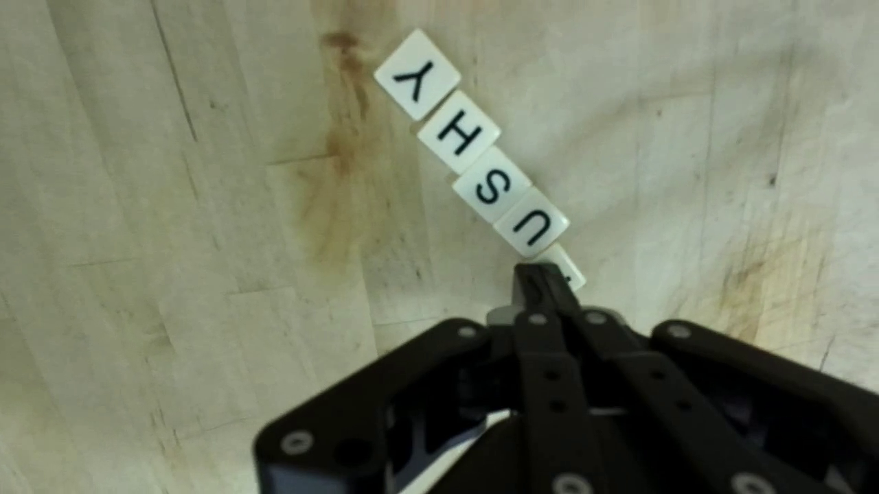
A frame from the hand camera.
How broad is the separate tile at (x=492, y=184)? 0.7 inches
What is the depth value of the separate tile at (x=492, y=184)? 6.2 inches or so.
